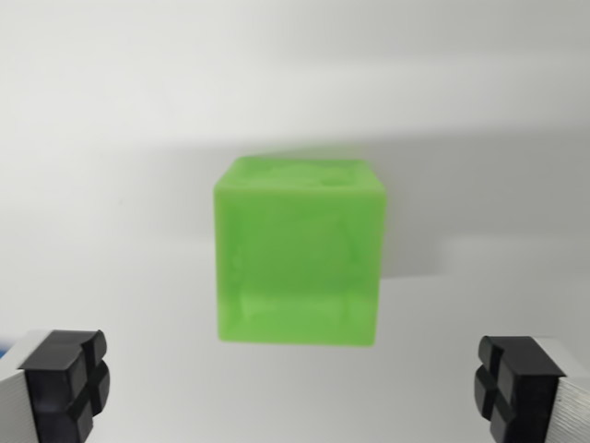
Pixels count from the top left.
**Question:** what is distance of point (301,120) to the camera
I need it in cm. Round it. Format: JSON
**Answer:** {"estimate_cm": 18}

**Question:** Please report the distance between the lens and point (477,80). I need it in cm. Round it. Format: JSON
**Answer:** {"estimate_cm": 18}

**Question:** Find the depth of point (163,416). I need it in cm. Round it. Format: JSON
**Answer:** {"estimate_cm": 22}

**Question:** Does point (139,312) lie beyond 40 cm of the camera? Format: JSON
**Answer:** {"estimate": false}

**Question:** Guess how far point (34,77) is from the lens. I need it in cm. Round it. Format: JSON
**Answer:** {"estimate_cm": 18}

